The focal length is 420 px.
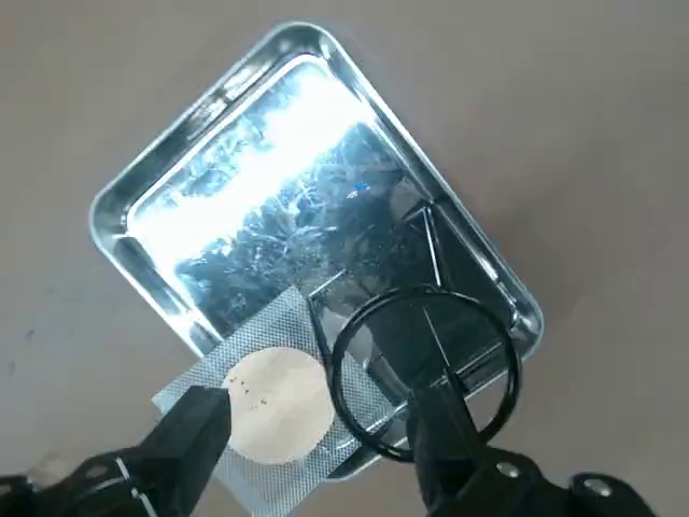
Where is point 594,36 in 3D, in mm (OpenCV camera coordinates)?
(154, -142, 257)

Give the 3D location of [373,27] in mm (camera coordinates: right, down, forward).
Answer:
(16, -149, 263)

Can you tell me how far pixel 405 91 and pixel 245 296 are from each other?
0.178 metres

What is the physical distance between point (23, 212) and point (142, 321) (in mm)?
115

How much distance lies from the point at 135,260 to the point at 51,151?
0.096 m

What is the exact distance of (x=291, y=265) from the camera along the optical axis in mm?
294

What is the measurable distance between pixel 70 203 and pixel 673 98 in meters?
0.410

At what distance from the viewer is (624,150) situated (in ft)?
0.885

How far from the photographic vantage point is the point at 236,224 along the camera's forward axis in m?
0.290

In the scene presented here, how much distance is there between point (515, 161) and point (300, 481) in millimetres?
269

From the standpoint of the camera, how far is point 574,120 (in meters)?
0.268

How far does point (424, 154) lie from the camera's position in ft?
0.861

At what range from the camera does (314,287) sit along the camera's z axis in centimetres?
29.6

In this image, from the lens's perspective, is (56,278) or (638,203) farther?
(56,278)

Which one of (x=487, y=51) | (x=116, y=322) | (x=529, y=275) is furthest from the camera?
(x=116, y=322)

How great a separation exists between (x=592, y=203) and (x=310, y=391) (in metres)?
0.233

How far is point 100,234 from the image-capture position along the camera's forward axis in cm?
27.7

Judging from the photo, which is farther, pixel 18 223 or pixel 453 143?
pixel 18 223

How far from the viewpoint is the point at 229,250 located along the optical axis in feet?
0.964

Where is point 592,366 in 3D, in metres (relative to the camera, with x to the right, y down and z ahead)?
(0.177, 0.075, 0.299)

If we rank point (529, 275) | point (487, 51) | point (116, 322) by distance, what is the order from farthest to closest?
point (116, 322)
point (529, 275)
point (487, 51)

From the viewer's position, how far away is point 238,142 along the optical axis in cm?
27.9

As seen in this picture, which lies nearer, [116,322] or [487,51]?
[487,51]
